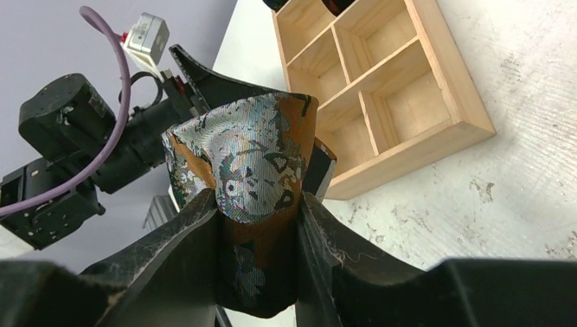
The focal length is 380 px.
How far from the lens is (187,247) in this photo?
0.088m

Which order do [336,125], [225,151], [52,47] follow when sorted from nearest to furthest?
[225,151]
[336,125]
[52,47]

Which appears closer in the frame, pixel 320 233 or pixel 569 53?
pixel 320 233

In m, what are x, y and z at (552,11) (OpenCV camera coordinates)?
(0.188, -0.109, 0.275)

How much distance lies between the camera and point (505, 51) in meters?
0.296

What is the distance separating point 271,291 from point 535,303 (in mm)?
92

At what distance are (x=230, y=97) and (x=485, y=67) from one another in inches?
8.51

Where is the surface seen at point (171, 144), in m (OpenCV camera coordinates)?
(-0.045, -0.007, 0.141)

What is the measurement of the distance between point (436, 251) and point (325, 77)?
0.223 meters

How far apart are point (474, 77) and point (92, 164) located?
33.4 centimetres

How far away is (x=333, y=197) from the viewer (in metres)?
0.382

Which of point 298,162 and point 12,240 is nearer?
point 298,162

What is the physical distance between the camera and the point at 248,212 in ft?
0.371

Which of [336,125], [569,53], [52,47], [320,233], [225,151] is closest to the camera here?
[320,233]

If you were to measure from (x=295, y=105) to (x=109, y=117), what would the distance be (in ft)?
0.894

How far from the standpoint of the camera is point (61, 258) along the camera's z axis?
76.8cm

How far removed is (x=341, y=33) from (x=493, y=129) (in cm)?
16.4

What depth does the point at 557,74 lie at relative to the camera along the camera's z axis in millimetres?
269

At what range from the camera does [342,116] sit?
0.390 m

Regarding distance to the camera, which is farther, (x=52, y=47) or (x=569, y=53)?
(x=52, y=47)

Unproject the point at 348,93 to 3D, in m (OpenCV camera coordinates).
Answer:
(0.055, -0.065, 0.351)

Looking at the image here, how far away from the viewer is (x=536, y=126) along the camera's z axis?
0.276m

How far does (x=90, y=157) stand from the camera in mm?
334
